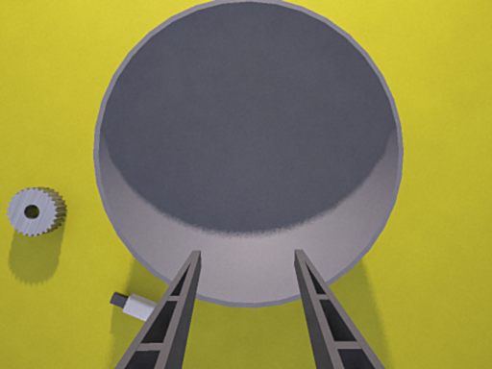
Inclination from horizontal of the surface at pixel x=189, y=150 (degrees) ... 15
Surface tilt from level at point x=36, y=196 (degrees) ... 0
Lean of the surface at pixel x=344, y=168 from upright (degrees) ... 39
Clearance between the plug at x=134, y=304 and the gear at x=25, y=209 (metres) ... 0.066
